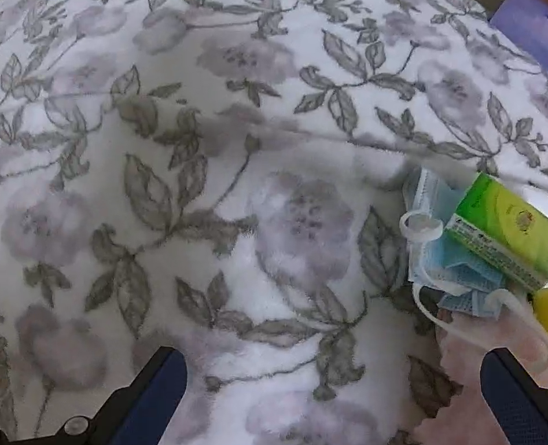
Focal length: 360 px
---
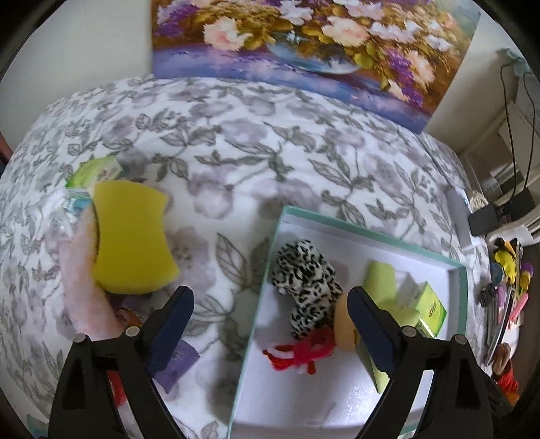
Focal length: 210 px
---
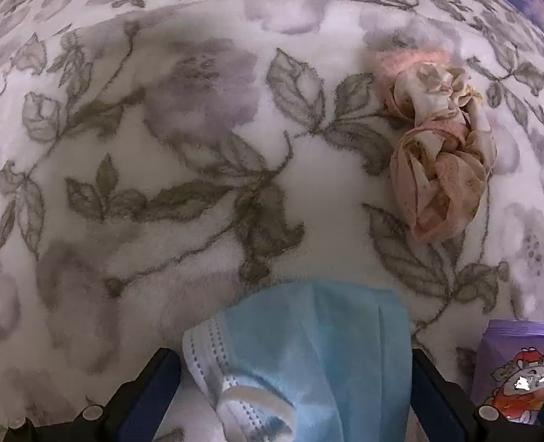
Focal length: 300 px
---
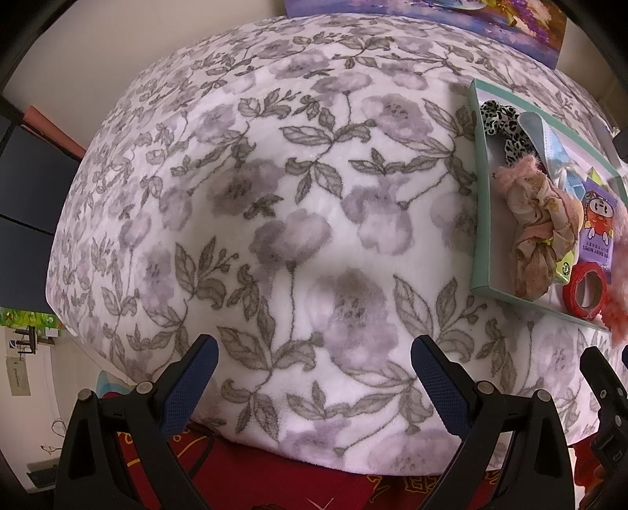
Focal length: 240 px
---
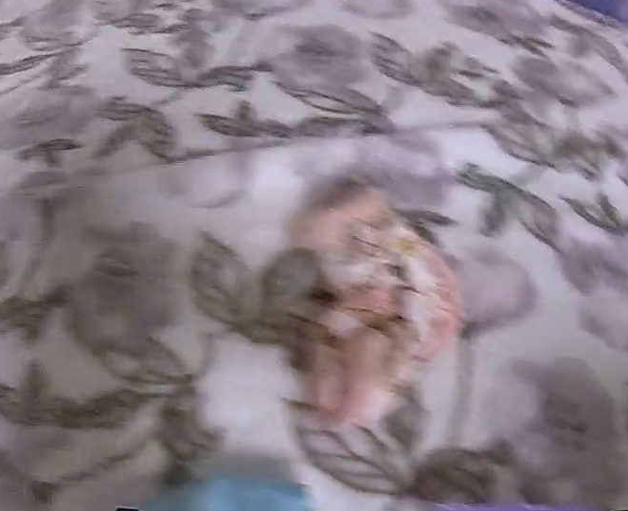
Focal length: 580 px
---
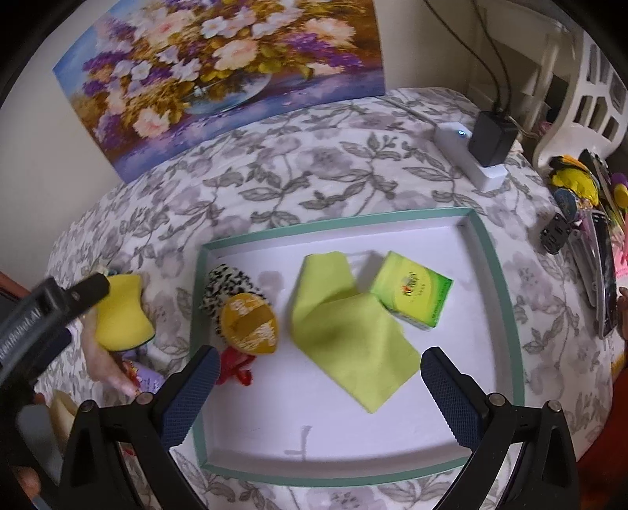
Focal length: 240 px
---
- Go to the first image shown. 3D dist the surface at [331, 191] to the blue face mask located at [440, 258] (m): 0.079
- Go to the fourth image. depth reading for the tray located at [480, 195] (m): 0.154
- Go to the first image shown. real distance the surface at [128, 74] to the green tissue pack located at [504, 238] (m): 0.273
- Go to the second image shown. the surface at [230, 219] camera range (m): 0.210
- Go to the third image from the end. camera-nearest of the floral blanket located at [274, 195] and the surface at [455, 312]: surface at [455, 312]
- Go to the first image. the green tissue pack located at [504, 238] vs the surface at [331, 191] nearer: green tissue pack located at [504, 238]
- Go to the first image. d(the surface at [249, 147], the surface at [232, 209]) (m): 0.039
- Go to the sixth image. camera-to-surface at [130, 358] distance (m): 0.214
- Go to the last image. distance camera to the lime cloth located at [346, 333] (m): 0.187
